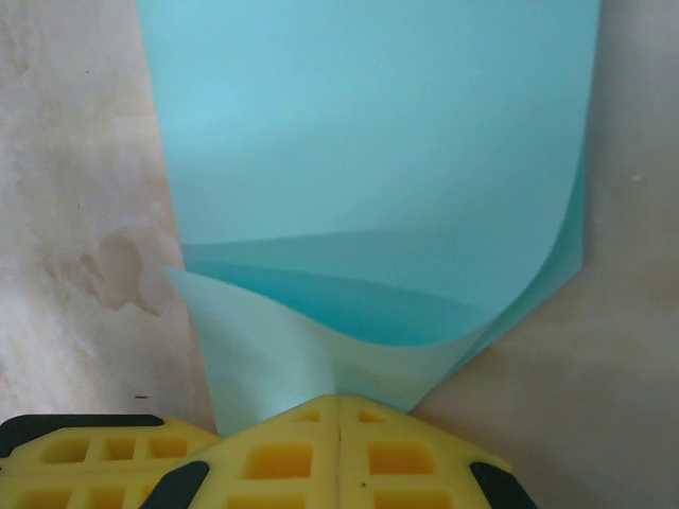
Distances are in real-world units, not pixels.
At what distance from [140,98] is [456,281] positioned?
93mm

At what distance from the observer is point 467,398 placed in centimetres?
7.7

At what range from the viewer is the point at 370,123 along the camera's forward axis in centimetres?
7.4

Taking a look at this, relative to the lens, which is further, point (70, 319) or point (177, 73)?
point (70, 319)

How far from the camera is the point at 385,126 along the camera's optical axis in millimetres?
72

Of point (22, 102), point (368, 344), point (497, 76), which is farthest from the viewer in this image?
point (22, 102)

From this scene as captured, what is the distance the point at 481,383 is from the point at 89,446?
0.097 m

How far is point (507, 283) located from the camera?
0.219 feet

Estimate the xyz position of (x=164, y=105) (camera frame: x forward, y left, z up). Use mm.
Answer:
(103, 43, 38)

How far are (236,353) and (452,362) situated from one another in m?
0.059

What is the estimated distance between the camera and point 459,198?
68mm

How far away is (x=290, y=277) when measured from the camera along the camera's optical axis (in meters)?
0.092

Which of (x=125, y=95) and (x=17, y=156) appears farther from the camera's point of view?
(x=17, y=156)

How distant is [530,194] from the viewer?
0.062 meters

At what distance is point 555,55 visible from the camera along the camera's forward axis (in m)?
0.057

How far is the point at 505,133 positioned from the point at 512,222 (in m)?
0.013

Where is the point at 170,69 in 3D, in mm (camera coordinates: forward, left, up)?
(99, 41, 45)

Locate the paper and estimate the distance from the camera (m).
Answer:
(371, 159), 0.075 m
